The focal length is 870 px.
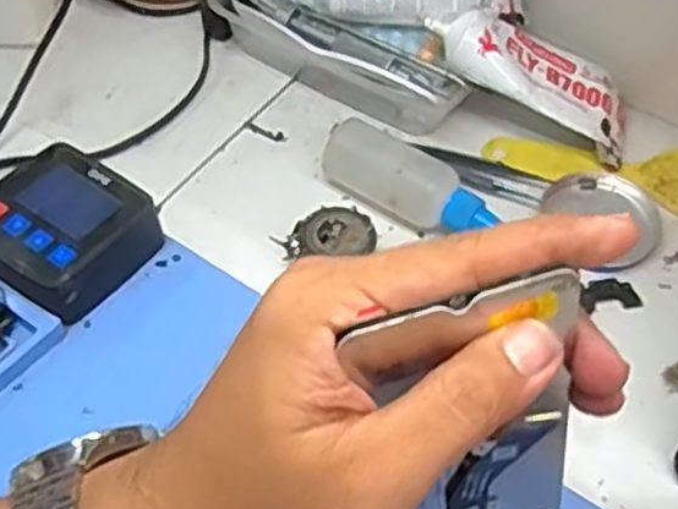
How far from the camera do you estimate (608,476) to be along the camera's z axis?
376 mm

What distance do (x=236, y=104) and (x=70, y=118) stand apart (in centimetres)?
9.4

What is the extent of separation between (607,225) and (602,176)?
266 millimetres

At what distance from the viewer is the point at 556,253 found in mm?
230

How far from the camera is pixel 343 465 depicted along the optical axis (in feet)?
0.702

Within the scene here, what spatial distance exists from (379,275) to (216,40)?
352 mm

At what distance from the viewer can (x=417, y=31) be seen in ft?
1.667

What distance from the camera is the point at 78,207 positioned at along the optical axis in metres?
0.419

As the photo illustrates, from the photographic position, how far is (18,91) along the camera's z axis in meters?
0.471

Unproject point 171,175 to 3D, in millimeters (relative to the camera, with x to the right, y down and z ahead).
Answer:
(-90, -43, 484)

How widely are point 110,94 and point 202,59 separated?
57mm

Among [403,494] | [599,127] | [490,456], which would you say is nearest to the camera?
[403,494]

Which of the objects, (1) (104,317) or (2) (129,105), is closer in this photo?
(1) (104,317)

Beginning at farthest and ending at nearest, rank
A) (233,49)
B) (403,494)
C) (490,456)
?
1. (233,49)
2. (490,456)
3. (403,494)

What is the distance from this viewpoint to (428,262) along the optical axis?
0.749 feet

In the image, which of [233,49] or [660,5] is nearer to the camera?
[660,5]

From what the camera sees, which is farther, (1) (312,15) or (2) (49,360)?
(1) (312,15)

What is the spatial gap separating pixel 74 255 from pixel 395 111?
20.9cm

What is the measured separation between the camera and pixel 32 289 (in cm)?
39.5

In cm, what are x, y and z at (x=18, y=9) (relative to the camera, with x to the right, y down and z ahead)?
(-18.9, -14.5, 53.9)

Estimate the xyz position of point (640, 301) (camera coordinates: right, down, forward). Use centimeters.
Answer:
(15.5, 2.4, 43.8)

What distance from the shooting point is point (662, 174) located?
489 millimetres

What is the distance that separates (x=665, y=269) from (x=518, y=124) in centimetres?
12.5
